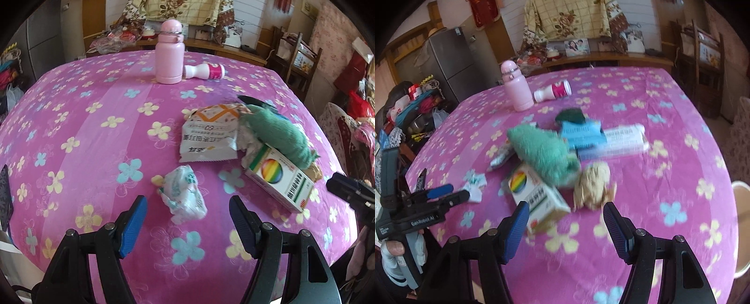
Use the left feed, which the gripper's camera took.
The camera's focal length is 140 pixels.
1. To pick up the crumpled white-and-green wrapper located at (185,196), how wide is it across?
Around 3.6 cm
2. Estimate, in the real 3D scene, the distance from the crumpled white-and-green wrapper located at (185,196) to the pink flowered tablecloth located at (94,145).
Around 17.1 cm
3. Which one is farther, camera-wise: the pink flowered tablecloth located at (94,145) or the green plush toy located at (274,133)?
The pink flowered tablecloth
